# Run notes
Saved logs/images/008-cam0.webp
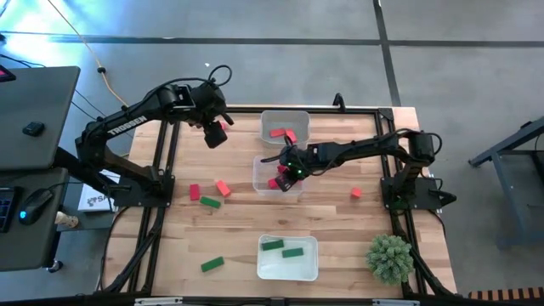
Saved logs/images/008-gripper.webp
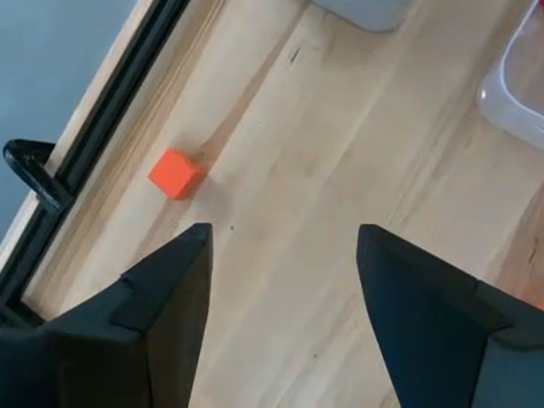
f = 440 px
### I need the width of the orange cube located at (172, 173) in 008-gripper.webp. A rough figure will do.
Approximately 4 centimeters.

